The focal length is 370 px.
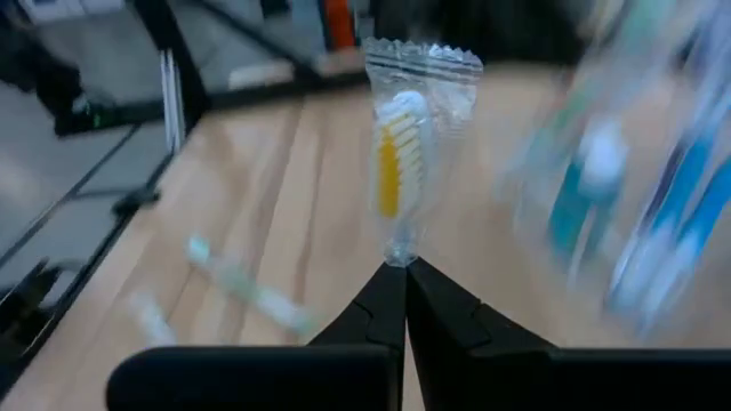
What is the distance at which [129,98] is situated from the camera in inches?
27.22

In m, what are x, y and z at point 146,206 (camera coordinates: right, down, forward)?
(-0.273, -0.001, 0.456)

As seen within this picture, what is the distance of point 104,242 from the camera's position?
16.27 inches

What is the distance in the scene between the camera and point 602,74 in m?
0.257

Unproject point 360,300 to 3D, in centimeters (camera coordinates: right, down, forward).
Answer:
(-0.1, 1.9, 7.5)

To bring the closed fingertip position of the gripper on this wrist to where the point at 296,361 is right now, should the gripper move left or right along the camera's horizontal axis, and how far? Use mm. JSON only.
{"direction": "left", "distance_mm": 17}

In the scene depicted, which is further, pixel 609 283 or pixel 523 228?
pixel 523 228

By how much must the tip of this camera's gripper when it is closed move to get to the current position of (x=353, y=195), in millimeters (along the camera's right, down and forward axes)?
(-24, -31, 299)

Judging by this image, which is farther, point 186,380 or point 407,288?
point 407,288

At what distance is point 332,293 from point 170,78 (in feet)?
1.524

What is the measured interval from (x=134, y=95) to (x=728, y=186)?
84.2 centimetres

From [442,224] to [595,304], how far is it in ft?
0.456

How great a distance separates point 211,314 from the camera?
12.40 inches

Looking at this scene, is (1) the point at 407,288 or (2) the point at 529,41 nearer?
(1) the point at 407,288

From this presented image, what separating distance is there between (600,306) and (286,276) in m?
0.252

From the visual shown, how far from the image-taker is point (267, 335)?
292 millimetres

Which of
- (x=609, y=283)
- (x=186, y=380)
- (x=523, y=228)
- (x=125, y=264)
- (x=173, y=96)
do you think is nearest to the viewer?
(x=186, y=380)

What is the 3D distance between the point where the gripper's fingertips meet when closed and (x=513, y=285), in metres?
0.214

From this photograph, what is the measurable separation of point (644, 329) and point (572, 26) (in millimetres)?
206

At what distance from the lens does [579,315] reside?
0.263 m

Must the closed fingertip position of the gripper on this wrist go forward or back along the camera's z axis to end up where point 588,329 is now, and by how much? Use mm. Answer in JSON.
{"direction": "forward", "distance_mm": 145}

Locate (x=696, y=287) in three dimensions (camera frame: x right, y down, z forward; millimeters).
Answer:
(239, 58, 264)

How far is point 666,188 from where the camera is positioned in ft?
0.743

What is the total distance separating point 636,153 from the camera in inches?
15.22

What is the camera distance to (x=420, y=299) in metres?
0.082

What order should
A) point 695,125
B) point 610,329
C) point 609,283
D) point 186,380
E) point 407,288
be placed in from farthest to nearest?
point 609,283 → point 610,329 → point 695,125 → point 407,288 → point 186,380

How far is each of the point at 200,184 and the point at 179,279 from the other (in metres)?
0.162
